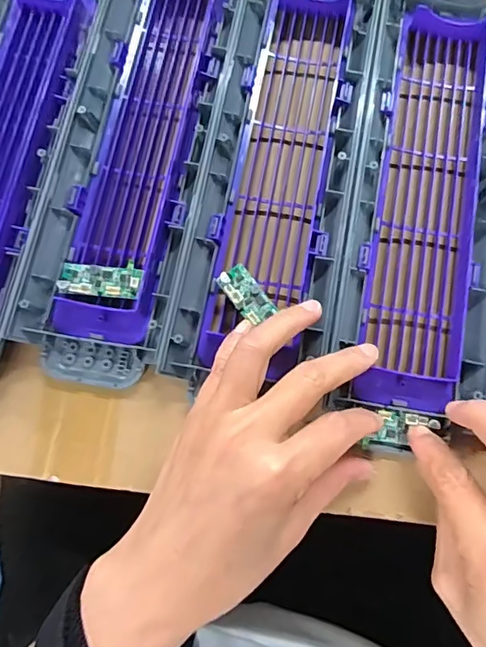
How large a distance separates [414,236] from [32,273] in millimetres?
214

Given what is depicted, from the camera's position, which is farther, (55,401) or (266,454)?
(55,401)

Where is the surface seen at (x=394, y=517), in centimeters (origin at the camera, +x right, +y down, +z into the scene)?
(8.0, 10.1, 26.4)

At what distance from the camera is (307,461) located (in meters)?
0.205

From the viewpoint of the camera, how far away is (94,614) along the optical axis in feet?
0.737

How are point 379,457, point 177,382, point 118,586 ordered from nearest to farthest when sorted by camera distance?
point 118,586 → point 379,457 → point 177,382

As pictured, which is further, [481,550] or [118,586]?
[118,586]

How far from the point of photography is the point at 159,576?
8.46 inches

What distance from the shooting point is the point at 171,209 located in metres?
0.294

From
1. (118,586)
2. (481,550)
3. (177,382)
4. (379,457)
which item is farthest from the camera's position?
(177,382)

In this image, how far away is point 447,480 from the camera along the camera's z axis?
219 mm

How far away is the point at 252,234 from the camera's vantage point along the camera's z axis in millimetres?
295

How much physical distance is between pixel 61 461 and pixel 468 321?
9.25 inches

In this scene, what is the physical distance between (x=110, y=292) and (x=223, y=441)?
0.121 metres

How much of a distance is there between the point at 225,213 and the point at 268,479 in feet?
0.516

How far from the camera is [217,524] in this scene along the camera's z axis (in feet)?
0.682

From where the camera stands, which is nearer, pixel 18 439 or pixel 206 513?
pixel 206 513

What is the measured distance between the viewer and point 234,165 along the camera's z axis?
30.1 centimetres

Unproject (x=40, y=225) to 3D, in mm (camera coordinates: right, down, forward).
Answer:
(-110, -55, 294)

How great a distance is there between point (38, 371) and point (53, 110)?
15.7 centimetres

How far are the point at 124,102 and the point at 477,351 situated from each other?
0.260 meters

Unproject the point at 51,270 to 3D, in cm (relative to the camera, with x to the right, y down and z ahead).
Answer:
(-10.6, -3.1, 30.1)

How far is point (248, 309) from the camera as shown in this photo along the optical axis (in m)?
0.278
